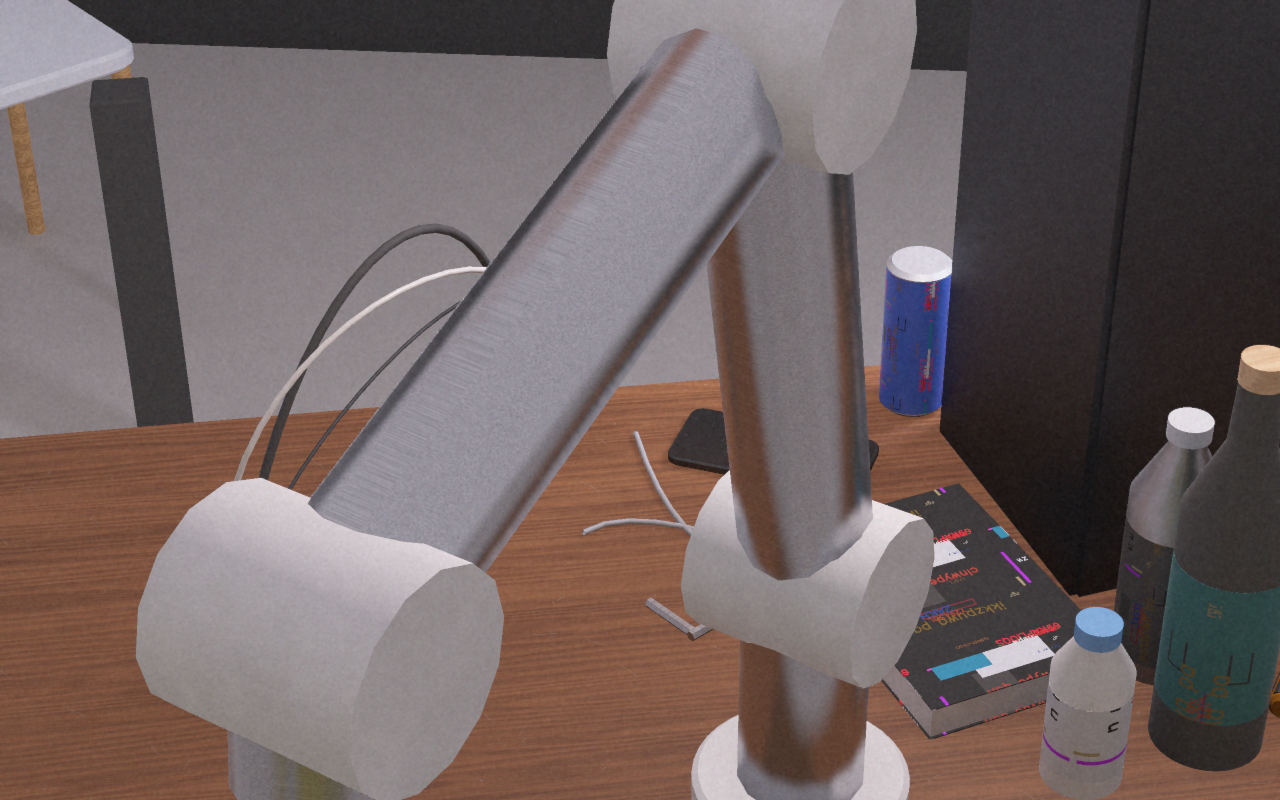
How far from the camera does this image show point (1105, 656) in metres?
1.506

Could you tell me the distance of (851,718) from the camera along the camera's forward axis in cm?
146.7

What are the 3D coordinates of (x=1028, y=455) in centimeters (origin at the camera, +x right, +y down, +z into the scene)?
(28.7, 4.1, 175.9)

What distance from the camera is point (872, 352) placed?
11.575 ft

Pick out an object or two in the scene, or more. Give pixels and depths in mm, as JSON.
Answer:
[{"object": "hex key", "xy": [677, 620], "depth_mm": 1704}]

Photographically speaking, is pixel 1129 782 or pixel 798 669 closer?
pixel 798 669

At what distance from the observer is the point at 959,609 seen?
1.680 m

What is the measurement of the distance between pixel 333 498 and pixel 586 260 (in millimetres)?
160

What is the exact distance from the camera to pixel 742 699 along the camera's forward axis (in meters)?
1.484

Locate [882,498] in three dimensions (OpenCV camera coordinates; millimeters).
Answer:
(187, 76, 1838)

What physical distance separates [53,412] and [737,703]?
1999 millimetres

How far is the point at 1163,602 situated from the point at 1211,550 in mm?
131

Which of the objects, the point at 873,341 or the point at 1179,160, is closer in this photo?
the point at 1179,160

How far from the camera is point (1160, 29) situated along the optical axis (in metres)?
1.488

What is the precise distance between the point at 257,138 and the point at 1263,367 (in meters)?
2.907

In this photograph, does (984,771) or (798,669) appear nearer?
(798,669)

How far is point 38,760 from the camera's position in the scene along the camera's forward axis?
1.595 meters

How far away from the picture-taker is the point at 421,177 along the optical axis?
3.994 meters
